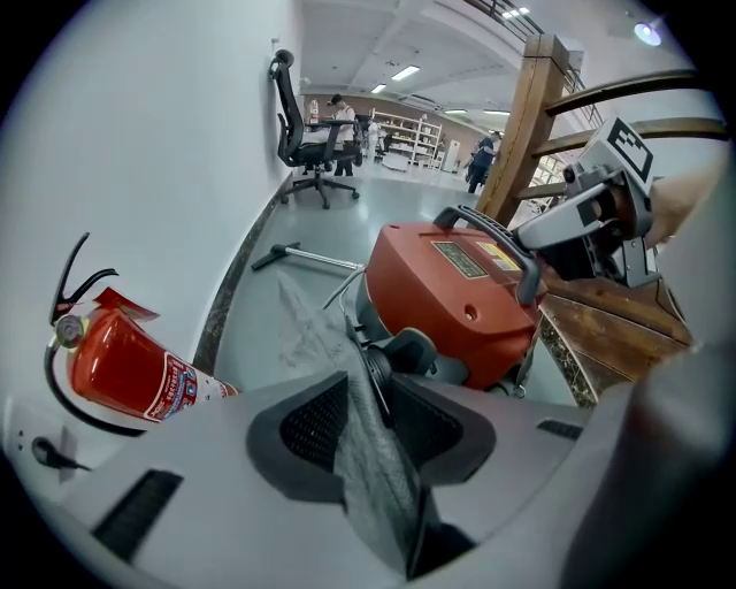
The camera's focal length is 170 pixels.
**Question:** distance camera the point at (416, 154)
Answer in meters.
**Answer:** Somewhere near 4.262 meters.

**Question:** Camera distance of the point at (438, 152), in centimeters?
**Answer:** The camera is 403.6 centimeters from the point at (438, 152).

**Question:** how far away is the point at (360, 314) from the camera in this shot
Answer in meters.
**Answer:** About 0.220 meters from the camera.

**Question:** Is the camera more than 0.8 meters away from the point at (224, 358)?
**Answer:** No

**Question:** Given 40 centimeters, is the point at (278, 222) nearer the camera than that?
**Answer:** No

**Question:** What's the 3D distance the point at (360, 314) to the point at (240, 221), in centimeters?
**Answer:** It comes to 82.8 centimeters.

